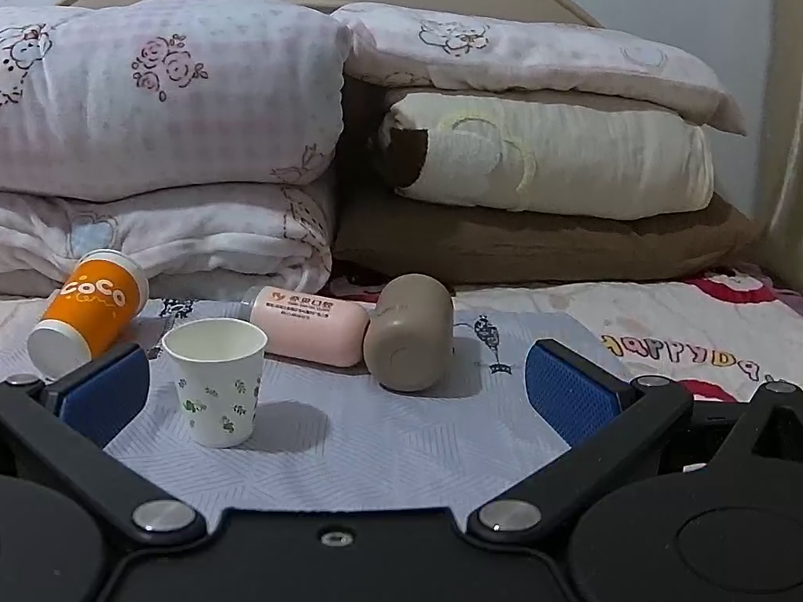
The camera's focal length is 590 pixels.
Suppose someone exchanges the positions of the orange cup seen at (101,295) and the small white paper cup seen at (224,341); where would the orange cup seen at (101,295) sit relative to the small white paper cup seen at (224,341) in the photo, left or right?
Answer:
right
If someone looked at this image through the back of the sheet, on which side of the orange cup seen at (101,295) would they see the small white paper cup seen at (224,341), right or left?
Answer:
left
